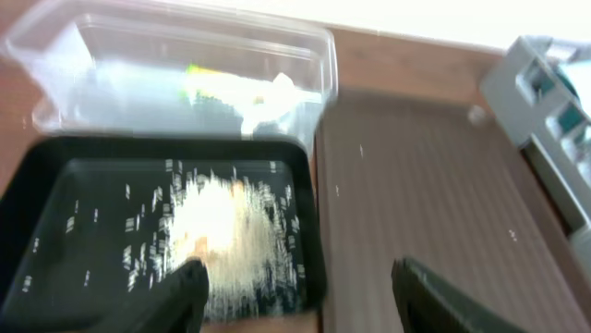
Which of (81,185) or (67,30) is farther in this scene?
(67,30)

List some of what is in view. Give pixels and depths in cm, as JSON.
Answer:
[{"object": "black tray", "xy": [55, 203], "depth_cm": 28.9}]

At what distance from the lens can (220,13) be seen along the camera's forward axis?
0.362 meters

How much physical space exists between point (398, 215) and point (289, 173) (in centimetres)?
13.6

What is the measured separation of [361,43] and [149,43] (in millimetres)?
373

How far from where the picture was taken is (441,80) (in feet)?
1.760

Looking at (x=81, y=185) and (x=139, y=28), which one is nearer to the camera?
(x=81, y=185)

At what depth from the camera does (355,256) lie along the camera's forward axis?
1.016 feet

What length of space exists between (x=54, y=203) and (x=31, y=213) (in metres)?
0.020

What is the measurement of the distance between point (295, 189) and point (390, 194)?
0.382ft

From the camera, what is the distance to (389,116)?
0.453 meters

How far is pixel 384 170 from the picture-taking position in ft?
1.265

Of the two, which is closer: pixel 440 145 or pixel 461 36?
pixel 440 145

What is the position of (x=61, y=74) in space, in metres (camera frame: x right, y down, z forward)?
(-0.225, -0.088, 0.282)

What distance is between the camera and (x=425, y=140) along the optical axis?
0.435m

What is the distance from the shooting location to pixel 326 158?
1.249 feet

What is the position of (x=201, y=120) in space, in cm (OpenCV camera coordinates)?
(-10.8, -5.2, 33.7)

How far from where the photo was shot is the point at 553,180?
39.8 cm
